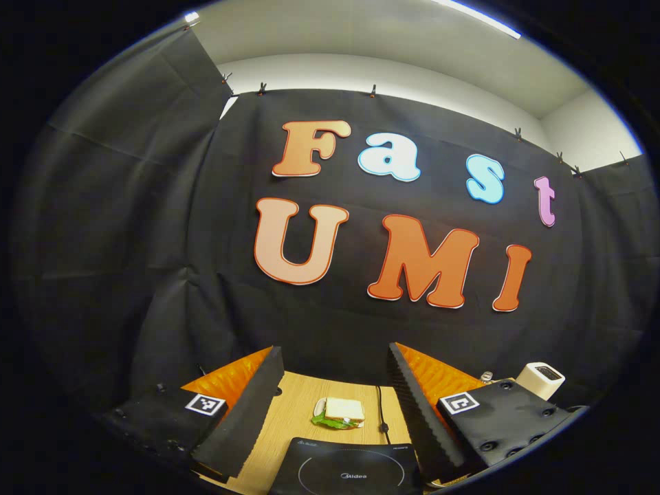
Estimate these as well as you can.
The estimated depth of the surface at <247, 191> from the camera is 73.9 cm.
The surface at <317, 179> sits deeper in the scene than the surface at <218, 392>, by 63.5 cm.
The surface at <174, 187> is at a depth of 59.4 cm.
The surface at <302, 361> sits 69.1 cm from the camera.
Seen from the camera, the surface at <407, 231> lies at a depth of 66.3 cm.
